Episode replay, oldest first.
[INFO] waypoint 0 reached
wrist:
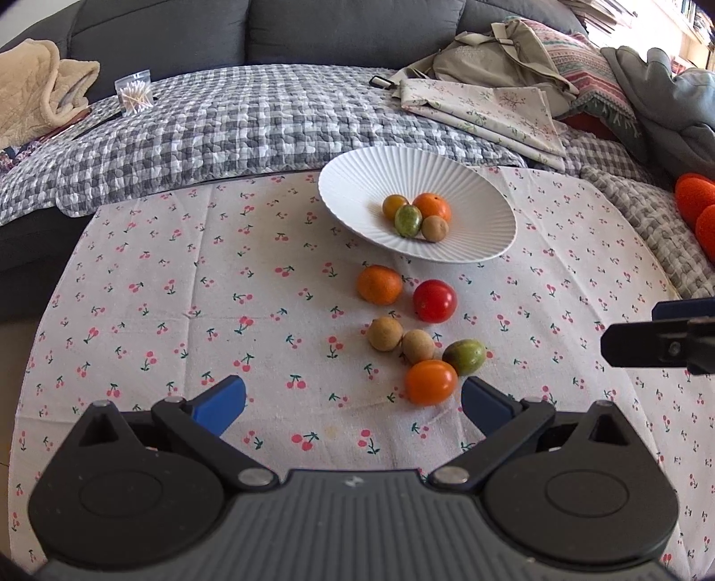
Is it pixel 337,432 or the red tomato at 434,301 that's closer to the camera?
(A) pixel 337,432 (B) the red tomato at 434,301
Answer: A
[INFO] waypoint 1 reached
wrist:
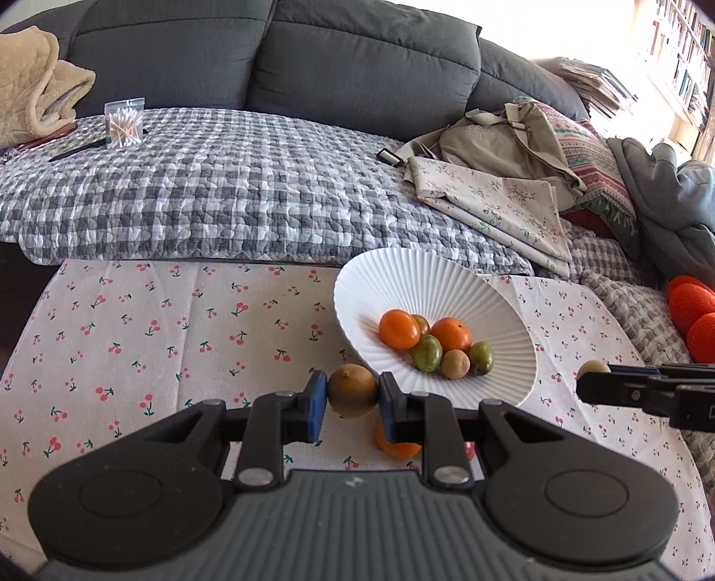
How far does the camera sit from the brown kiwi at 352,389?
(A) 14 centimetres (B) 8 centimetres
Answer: A
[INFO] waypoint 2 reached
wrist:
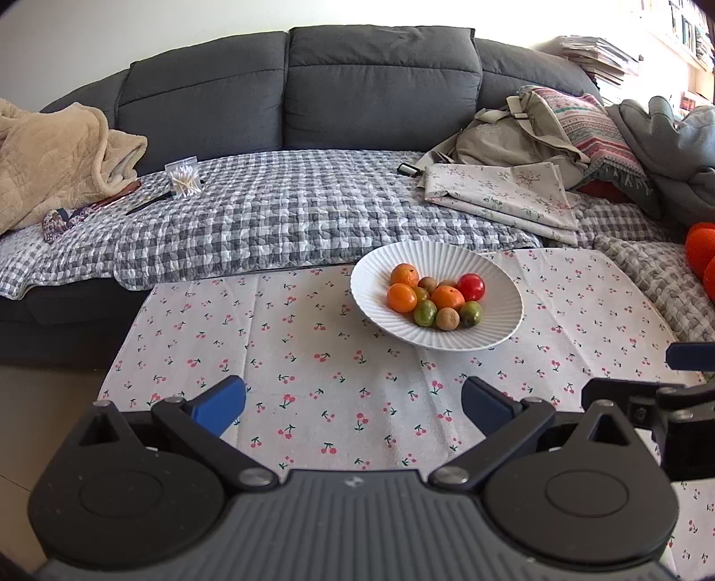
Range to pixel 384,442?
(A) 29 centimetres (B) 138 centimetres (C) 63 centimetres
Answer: A
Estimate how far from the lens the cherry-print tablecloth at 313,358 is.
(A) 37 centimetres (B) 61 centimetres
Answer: A
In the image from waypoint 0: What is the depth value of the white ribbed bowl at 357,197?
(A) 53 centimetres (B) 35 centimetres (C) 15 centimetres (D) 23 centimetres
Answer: B
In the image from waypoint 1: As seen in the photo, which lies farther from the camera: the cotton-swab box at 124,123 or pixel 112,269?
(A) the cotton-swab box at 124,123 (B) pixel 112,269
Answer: A
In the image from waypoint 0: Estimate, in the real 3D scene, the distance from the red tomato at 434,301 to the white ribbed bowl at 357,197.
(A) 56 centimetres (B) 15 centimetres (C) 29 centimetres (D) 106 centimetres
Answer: B
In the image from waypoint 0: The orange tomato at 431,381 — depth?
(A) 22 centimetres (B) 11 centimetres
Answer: A
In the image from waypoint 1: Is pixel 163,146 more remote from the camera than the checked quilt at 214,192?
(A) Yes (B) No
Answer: A
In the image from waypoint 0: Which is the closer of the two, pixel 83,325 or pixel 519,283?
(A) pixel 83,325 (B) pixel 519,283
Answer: A
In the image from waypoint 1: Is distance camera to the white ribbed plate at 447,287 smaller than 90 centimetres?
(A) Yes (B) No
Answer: A
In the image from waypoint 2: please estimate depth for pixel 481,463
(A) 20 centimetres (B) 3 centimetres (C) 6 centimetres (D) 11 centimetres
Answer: C
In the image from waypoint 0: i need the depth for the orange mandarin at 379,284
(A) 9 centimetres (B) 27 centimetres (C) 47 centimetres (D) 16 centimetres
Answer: B
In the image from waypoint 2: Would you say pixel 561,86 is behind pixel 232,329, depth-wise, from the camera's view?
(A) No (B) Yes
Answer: B
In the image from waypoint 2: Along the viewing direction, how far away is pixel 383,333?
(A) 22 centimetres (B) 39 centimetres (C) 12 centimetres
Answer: B
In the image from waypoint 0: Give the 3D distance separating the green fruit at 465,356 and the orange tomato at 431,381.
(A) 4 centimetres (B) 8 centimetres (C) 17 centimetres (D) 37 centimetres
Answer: A
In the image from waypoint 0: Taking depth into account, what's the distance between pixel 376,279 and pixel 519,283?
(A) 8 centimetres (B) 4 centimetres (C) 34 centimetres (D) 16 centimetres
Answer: D
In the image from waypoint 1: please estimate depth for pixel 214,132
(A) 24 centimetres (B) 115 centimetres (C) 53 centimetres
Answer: C
